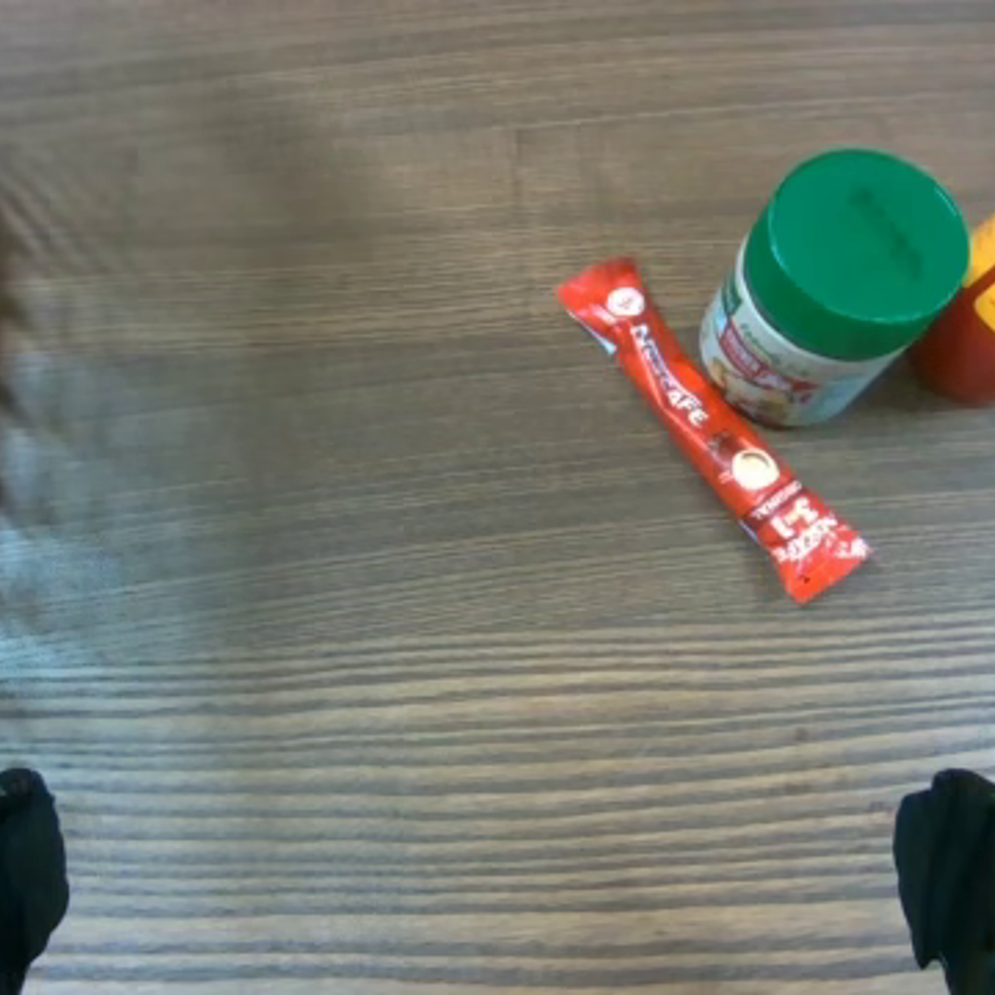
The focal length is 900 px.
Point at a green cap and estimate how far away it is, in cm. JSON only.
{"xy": [858, 250], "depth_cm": 28.1}
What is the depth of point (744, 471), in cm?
33.1
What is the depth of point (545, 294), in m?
0.368
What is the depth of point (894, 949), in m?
0.295
